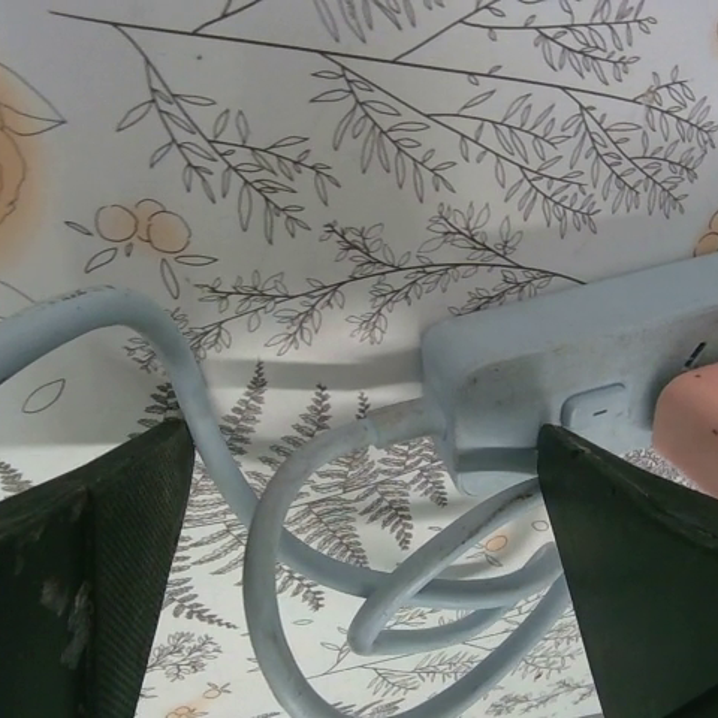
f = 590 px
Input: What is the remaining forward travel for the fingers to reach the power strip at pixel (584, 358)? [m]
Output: 0.010 meters.
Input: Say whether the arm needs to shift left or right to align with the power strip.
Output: Right.
